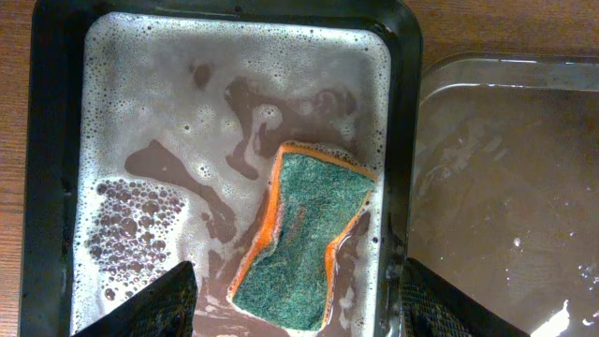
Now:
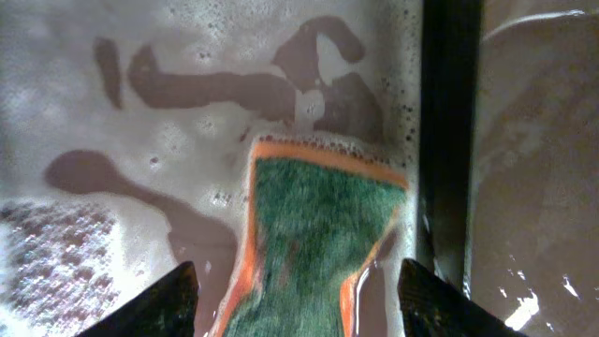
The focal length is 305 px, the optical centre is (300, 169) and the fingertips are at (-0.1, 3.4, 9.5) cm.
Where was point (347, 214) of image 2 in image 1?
[337, 192]
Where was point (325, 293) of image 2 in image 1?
[319, 243]
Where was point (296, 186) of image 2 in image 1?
[306, 172]
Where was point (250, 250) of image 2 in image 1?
[272, 215]
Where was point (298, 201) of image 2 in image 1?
[306, 182]
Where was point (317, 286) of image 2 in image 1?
[314, 238]
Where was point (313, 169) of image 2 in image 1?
[318, 162]
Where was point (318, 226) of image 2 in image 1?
[318, 198]
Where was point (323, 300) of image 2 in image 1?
[317, 248]
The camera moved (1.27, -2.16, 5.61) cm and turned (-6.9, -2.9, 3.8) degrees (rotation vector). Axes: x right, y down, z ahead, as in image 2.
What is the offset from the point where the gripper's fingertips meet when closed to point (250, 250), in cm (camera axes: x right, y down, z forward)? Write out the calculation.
In image 1: (272, 215)
Lens distortion: small
Corrected for the turn = (272, 215) rotated by (6.9, 2.9, -3.8) degrees = (290, 179)
Parallax in y = 179 - 250 = -71 px
Pixels from centre = 179 - 169 = 10 px
Depth = (focal length × move down - pixels from centre × move ahead) / parallax = (305 × (-2.16) - 10 × 5.61) / (-71) = (-658.8 - 56.1) / (-71) = -714.9 / (-71) = 10.1 cm
Right of the camera = (x - centre x) × depth / focal length = (250 - 300) × 10.1 / 305 = -1.7 cm
Down from the camera = (y - centre y) × depth / focal length = (250 - 169) × 10.1 / 305 = 2.7 cm
Offset = (right, down, depth) - fingertips = (-1.7, 2.7, 10.1) - (-0.1, 3.4, 9.5) = (-1.6, -0.7, 0.6) cm
Is that point where the fingertips would close? maybe
